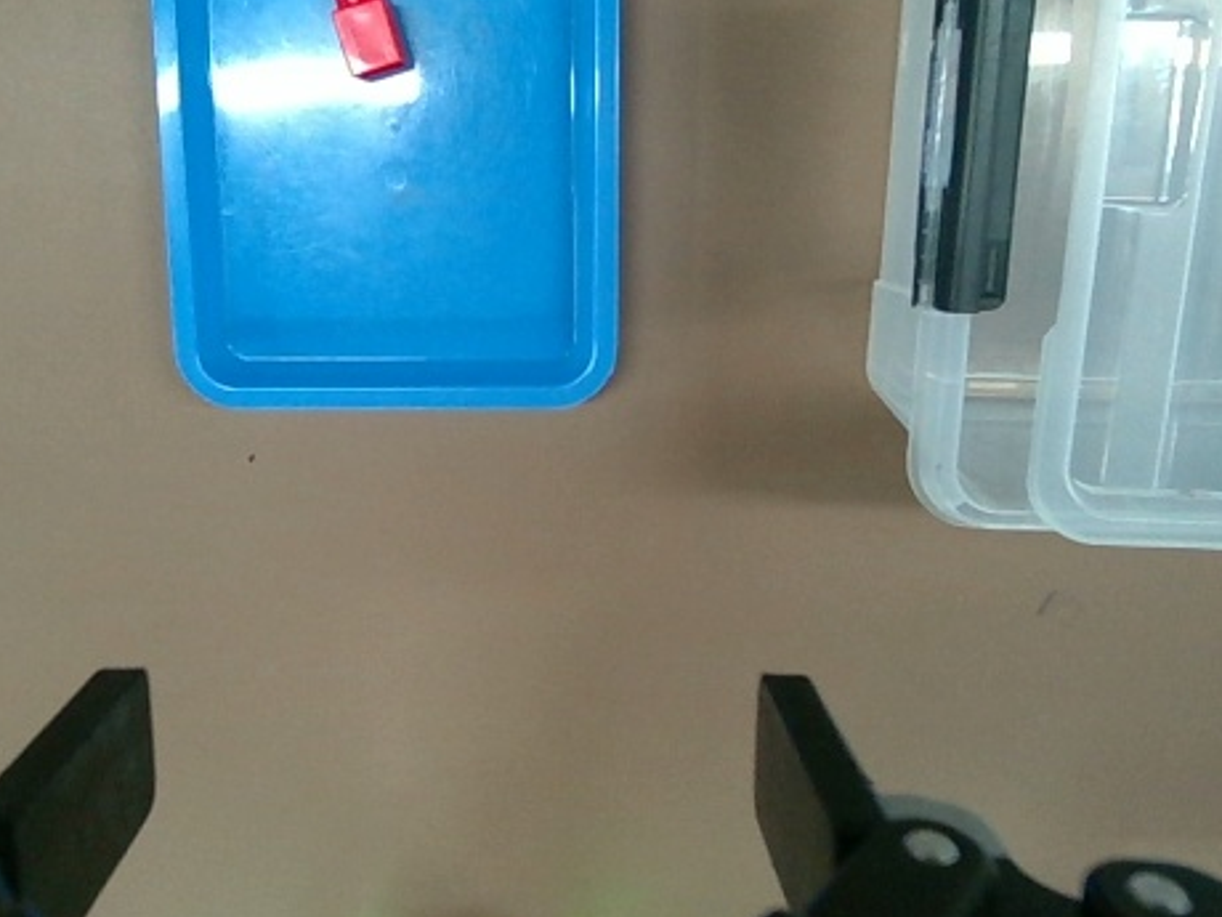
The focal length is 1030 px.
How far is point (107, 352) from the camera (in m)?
0.640
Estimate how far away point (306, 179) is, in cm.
61.9
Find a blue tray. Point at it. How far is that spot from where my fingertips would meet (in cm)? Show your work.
Where the fingertips would meet: at (453, 735), depth ≈ 16.4 cm
Blue tray: at (394, 240), depth ≈ 62.5 cm
Ahead = object depth − fingertip depth = 62.5 − 16.4 = 46.1 cm
Right of the fingertips ≈ -6.5 cm
Down from the fingertips ≈ -12.6 cm
Distance = √(ahead² + right² + down²) = √(46.1² + (-6.5)² + (-12.6)²) = 48.2 cm
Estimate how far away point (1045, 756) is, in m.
0.679
